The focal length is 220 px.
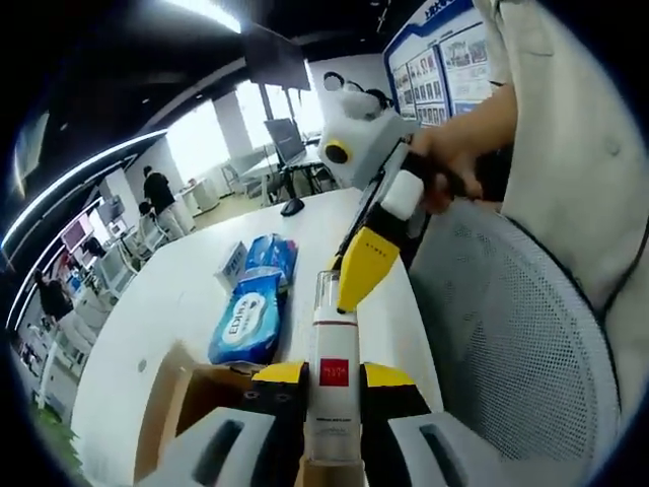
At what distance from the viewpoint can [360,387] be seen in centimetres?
9.5

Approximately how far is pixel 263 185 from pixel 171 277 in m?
1.76

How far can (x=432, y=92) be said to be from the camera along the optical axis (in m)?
1.57

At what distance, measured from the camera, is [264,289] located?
361 mm

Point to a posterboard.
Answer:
(436, 61)

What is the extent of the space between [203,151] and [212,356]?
16.282 feet

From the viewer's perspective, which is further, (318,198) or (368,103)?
(318,198)

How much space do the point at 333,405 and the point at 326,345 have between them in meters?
0.03

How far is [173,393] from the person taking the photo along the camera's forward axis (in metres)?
0.23

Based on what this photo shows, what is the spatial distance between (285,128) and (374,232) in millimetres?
1052

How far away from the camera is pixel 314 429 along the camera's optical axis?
78mm

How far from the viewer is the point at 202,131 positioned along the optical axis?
3280mm

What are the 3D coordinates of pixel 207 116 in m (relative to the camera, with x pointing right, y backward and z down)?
(-2.704, -3.108, -3.137)

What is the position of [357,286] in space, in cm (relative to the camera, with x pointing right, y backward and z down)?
(1.3, -12.0, 1.3)

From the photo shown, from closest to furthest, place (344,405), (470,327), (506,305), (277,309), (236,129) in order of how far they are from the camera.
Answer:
(344,405), (506,305), (470,327), (277,309), (236,129)

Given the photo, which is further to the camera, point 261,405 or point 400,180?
point 400,180

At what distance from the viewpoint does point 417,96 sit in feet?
6.38

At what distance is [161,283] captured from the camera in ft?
1.87
